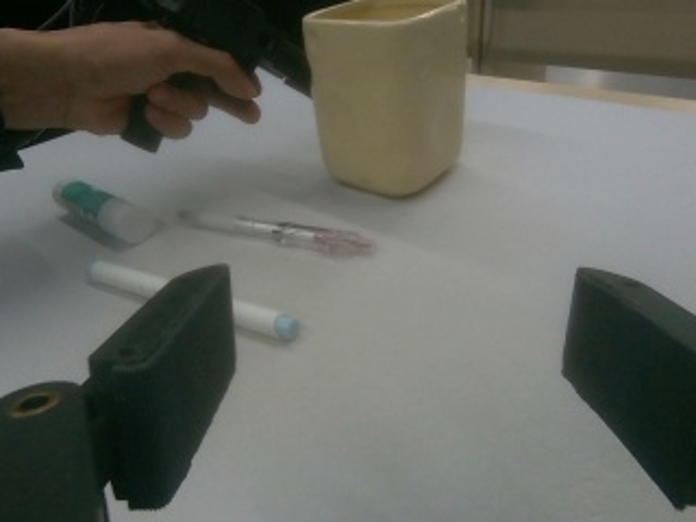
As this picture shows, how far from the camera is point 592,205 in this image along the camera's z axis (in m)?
0.293

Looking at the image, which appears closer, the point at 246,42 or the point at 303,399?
the point at 303,399

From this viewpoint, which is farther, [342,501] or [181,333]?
[342,501]

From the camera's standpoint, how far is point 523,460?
16.7 centimetres

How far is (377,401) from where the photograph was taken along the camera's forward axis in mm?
194

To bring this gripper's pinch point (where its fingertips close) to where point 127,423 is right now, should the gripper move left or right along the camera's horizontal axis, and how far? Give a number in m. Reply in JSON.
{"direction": "left", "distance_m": 0.041}

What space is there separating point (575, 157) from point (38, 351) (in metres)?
0.362

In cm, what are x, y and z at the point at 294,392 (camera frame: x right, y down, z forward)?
(-2.3, 5.6, 20.2)

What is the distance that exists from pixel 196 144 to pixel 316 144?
11.8 cm

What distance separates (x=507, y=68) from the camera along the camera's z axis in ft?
5.588

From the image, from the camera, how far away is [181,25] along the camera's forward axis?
28.5 centimetres

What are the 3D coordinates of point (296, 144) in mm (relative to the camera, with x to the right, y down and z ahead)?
(-45, -103, 421)

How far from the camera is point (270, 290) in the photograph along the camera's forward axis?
260 mm

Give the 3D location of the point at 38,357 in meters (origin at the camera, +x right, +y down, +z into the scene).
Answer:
(-0.154, 0.048, 0.236)

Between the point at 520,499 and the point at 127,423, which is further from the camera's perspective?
the point at 520,499

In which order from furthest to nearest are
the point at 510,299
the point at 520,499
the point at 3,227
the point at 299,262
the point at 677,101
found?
1. the point at 677,101
2. the point at 3,227
3. the point at 299,262
4. the point at 510,299
5. the point at 520,499

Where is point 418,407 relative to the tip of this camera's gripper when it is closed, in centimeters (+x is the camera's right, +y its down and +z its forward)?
(1.8, 5.2, 7.7)

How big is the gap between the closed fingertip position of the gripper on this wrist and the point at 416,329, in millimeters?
117

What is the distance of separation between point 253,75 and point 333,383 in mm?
219

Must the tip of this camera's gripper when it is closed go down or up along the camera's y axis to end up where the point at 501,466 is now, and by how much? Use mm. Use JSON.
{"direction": "down", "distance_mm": 66}

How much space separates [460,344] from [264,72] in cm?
51.6

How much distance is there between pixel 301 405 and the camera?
0.644 ft

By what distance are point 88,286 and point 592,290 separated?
0.910 ft

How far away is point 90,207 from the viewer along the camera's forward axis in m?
0.319

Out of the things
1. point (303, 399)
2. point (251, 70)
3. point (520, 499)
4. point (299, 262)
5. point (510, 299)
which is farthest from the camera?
point (251, 70)

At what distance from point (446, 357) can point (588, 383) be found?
118 millimetres

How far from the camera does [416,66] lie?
273 millimetres
